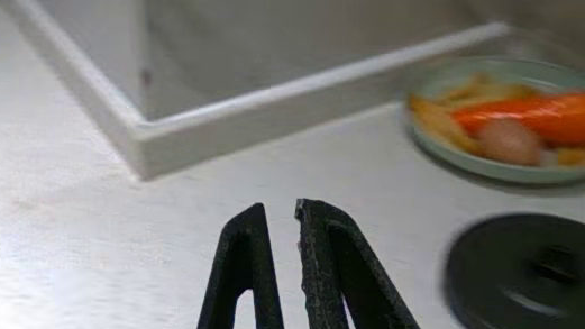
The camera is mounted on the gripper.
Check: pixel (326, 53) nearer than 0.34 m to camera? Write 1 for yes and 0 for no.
0
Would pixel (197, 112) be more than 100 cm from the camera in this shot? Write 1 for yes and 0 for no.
0
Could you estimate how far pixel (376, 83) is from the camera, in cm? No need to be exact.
67 cm
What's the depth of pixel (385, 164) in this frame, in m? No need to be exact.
0.61 m
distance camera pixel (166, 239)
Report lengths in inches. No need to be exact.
21 in
